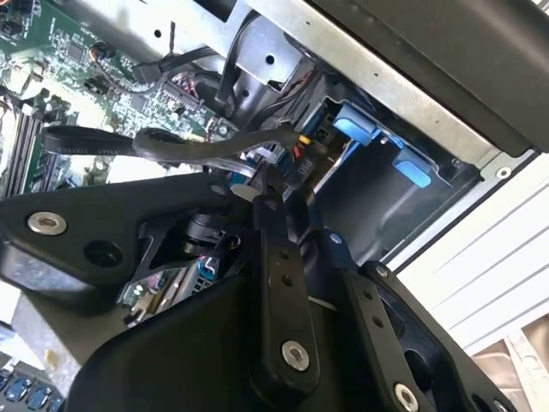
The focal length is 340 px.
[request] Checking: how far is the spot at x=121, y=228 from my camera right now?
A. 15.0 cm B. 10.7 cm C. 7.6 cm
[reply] C.
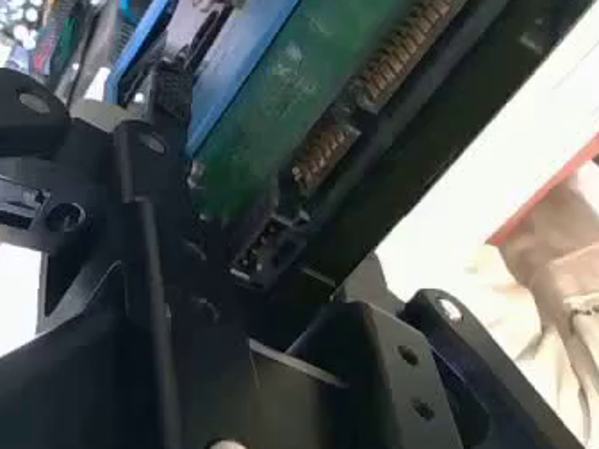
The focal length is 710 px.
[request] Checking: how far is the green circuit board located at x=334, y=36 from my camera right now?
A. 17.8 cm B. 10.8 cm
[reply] B.
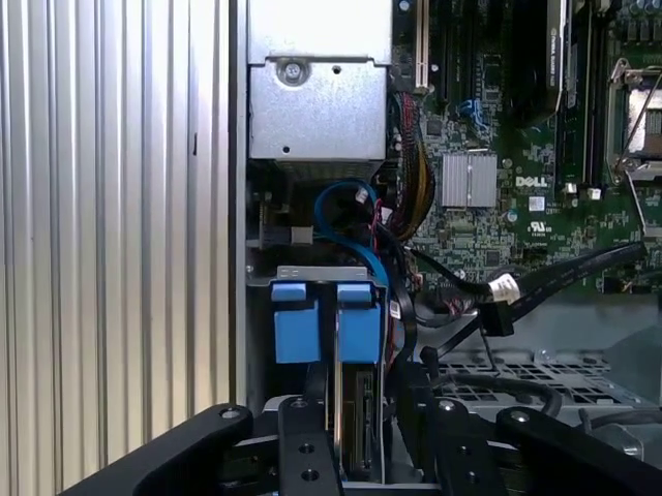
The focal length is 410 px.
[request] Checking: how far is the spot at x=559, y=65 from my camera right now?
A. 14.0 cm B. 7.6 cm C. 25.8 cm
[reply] C.
